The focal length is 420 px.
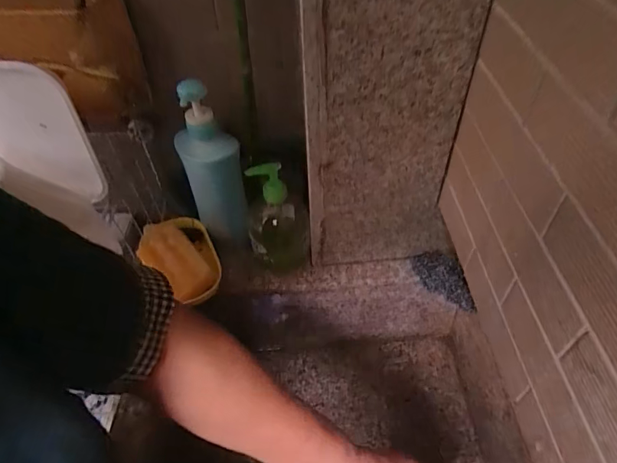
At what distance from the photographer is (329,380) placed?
2.465 ft

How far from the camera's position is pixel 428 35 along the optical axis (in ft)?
1.388

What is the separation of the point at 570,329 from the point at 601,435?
2.63 inches

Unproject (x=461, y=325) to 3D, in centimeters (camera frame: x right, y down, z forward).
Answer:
(26.4, 16.1, 70.8)

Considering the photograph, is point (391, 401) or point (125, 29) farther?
point (391, 401)

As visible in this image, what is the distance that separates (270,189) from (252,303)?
0.661 ft

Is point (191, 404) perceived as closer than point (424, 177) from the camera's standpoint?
Yes

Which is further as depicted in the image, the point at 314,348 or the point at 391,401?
the point at 314,348

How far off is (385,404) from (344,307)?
0.188 m

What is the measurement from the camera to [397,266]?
2.088ft

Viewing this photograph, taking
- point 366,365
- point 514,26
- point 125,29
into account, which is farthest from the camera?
point 366,365

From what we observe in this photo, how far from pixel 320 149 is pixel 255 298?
0.885 feet

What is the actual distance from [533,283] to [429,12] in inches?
11.19

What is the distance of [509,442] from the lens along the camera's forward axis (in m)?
0.555

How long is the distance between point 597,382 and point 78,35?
0.623 metres

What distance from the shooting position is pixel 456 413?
27.78 inches

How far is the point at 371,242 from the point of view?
0.622 meters

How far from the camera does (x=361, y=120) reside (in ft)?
1.581

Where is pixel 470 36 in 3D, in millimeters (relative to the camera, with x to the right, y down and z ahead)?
(173, -206, 436)

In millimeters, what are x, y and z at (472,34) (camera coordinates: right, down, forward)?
(174, -208, 435)

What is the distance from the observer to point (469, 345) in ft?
2.240

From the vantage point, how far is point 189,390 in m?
0.342

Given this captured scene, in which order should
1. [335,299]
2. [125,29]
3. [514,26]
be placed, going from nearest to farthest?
[514,26] < [125,29] < [335,299]
